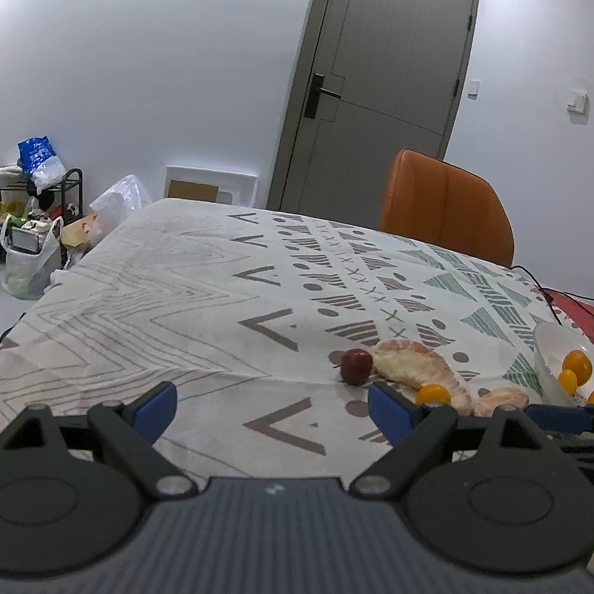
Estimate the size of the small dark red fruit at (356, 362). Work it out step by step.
Real size ≈ 2.5 cm
Edges: (356, 348), (356, 385)
Size in pixels = 385 - 348 = 37 px
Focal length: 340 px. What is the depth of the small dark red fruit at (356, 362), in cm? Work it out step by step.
Depth = focal length · real size / size in pixels = 340 · 2.5 / 37 = 23.0 cm
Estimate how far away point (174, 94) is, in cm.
134.3
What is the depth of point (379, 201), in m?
1.705
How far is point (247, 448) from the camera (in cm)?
16.2
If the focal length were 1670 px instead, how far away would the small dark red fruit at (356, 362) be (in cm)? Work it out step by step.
Depth = focal length · real size / size in pixels = 1670 · 2.5 / 37 = 112.8 cm
